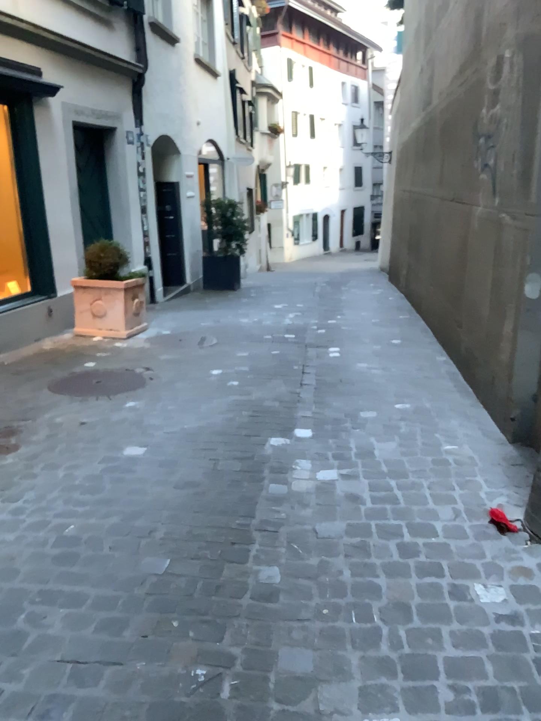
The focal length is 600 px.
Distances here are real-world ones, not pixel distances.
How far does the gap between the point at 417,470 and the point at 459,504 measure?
1.17 ft

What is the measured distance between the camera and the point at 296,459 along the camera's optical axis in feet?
9.91

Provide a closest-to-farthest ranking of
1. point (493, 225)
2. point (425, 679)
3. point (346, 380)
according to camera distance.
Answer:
point (425, 679) < point (493, 225) < point (346, 380)

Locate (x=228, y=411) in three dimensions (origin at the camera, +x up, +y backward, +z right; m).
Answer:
(-0.36, -3.71, -0.25)

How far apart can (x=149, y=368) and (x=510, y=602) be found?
332cm

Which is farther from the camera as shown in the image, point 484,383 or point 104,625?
point 484,383

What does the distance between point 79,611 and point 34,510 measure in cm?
75

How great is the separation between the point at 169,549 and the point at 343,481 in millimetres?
902

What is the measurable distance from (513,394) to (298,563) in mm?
1475

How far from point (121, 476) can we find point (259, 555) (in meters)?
0.91

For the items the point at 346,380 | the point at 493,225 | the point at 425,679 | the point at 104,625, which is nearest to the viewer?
the point at 425,679

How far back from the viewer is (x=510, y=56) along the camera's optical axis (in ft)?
9.98

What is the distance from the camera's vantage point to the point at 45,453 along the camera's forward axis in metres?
3.07

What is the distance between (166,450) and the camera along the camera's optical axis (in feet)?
10.2

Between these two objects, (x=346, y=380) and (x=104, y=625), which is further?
(x=346, y=380)

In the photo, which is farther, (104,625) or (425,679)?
(104,625)

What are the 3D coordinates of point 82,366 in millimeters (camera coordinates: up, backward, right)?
(-107, -4734, -1476)

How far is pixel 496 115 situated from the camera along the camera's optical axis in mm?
3260

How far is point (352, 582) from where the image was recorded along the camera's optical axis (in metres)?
2.00

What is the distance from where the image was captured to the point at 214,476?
2.82 metres

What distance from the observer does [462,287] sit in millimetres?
4258

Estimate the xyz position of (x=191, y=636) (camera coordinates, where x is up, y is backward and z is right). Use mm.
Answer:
(-824, -1745, -225)

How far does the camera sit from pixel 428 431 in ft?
10.7
